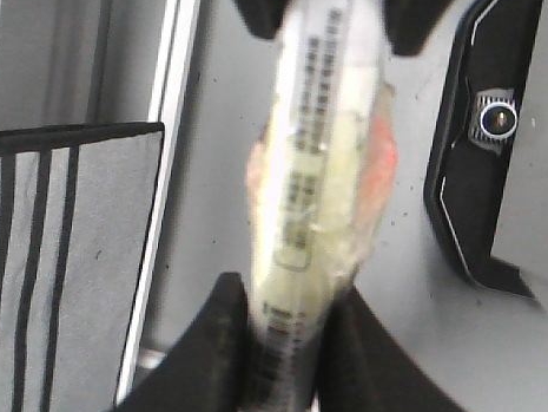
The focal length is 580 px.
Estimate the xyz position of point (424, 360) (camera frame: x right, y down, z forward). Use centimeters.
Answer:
(26.6, 27.0, 105.1)

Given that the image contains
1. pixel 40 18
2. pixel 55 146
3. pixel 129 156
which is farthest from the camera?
pixel 40 18

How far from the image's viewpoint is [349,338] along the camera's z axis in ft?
0.299

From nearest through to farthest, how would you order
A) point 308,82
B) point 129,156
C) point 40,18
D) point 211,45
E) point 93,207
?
point 308,82 → point 93,207 → point 129,156 → point 40,18 → point 211,45

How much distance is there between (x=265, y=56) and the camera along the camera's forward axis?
0.990m

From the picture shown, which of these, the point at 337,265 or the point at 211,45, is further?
the point at 211,45

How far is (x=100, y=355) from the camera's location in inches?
22.96

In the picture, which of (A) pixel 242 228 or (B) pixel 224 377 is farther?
(A) pixel 242 228

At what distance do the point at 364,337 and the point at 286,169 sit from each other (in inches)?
1.12

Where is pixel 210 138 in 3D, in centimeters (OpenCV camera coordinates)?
(-11.4, -12.0, 103.3)

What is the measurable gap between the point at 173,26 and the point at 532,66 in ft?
1.598

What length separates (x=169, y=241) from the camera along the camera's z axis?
108.0 cm

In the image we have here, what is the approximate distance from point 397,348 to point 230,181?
961 mm

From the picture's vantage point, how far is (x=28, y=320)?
1.410ft

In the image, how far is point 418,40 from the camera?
7.8cm

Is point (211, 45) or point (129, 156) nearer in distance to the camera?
point (129, 156)

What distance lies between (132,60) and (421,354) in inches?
28.57

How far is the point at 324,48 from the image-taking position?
78 millimetres

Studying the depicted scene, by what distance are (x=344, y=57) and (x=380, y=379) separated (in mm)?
44

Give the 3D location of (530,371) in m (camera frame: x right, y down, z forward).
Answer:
(0.439, 0.280, 1.020)

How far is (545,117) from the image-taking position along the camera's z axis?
0.726 m

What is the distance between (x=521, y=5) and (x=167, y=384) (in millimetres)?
873

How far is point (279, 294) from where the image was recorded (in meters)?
0.094
